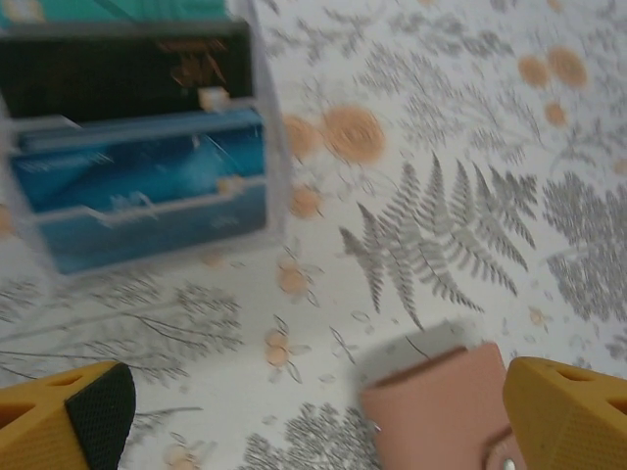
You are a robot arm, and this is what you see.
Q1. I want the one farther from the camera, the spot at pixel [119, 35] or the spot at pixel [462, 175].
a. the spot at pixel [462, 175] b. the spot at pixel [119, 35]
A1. a

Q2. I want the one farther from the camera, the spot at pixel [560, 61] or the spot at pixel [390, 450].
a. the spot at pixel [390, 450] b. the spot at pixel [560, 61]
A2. b

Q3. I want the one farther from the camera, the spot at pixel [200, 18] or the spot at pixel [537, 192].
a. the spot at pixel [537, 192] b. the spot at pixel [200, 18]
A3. a

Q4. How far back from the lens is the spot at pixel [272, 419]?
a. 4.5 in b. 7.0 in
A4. b

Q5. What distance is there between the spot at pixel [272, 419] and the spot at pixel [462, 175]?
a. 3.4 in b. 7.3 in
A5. b

